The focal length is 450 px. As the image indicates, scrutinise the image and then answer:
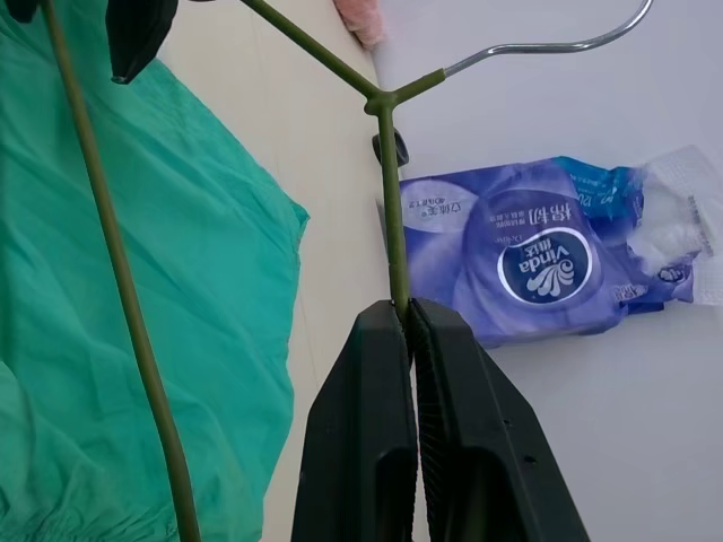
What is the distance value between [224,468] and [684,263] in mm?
609

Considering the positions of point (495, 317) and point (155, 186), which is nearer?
point (155, 186)

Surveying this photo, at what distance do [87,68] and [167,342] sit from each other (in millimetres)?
157

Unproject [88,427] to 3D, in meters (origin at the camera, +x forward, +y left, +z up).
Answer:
(0.182, 0.111, -0.064)

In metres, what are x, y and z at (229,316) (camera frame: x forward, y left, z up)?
(0.290, 0.083, -0.030)

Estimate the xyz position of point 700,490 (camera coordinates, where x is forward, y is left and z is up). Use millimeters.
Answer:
(550, -422, -271)

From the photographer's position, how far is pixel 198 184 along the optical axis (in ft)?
0.98

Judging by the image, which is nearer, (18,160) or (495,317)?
(18,160)

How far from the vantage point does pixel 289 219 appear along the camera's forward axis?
0.38 m

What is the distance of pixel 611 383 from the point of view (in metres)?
0.60

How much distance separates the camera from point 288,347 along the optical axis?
34.2cm

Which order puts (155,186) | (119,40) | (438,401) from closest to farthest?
(438,401) < (119,40) < (155,186)

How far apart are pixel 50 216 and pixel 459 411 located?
0.21m

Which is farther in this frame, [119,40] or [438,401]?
[119,40]

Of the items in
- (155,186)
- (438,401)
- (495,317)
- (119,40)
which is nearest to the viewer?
(438,401)

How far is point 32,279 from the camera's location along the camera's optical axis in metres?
0.18

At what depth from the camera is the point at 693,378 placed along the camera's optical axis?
1.857ft

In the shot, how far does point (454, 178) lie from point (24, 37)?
49.0 centimetres

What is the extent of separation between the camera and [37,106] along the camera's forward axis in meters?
0.21

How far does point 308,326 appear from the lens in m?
0.38

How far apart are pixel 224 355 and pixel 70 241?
11.0 centimetres

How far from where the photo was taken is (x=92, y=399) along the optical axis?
18.6 cm

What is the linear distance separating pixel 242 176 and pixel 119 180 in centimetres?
11.3
